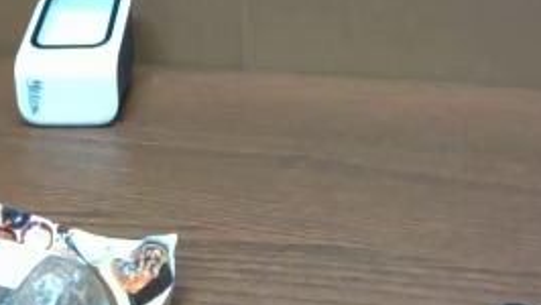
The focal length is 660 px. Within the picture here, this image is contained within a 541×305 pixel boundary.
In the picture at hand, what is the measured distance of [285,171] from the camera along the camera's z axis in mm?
494

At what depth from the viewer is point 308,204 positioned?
45.8 centimetres

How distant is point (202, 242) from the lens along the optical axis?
42.0cm

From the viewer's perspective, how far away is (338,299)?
14.97 inches

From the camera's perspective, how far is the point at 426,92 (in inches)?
24.10

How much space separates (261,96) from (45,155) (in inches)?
7.96

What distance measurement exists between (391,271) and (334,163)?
0.12 meters

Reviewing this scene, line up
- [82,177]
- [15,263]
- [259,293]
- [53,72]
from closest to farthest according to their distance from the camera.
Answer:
[15,263], [259,293], [82,177], [53,72]

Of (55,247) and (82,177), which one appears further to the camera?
(82,177)

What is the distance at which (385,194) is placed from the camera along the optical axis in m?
0.47

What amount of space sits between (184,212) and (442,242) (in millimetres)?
163

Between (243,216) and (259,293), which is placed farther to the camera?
(243,216)

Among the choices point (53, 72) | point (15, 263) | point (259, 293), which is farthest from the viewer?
point (53, 72)

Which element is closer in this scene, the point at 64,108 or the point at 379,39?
the point at 64,108

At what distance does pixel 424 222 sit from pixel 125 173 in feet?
0.69

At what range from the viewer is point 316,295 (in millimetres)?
381

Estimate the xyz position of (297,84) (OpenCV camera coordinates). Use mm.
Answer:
(24, -65, 628)

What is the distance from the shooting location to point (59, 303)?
326mm

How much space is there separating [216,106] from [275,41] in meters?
0.10

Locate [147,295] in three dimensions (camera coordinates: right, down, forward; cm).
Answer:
(-6.4, 7.4, 34.2)

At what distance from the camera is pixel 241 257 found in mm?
409

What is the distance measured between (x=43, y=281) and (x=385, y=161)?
27.1cm

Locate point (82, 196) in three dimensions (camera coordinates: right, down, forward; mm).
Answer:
(-135, 32, 463)
